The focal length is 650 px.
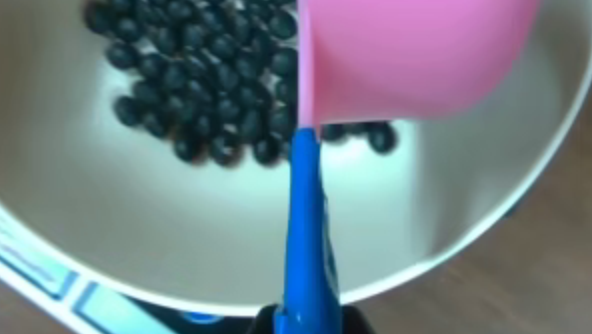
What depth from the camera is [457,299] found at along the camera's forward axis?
26.0 centimetres

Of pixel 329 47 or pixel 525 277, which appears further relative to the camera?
pixel 525 277

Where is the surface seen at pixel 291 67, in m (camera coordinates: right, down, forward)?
(-0.001, -0.032, 0.206)

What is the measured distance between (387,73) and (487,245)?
16.9cm

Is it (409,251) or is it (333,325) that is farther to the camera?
(409,251)

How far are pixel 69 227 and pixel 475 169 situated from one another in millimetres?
104

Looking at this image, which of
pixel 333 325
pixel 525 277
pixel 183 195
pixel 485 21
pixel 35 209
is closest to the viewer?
pixel 333 325

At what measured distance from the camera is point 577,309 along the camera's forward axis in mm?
259

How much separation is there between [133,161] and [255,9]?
0.06 m

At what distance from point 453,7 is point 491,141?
0.08m

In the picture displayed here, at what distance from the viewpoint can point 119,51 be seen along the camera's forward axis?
0.670ft

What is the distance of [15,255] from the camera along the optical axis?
0.807 ft

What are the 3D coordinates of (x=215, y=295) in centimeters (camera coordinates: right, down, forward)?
(-1.9, 3.0, 16.0)

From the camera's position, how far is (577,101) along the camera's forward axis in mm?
146

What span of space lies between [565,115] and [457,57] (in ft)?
0.19

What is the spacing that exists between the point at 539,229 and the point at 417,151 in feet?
0.28

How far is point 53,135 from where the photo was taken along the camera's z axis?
0.18m

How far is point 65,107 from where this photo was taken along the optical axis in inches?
7.66

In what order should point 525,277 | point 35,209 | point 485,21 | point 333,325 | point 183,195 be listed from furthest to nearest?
point 525,277 → point 183,195 → point 35,209 → point 485,21 → point 333,325

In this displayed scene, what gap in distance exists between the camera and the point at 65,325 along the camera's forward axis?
10.50 inches

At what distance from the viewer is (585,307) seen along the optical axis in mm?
258

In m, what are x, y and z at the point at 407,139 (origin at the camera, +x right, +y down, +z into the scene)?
(0.035, -0.009, 0.204)

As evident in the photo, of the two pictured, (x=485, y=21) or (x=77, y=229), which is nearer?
(x=485, y=21)
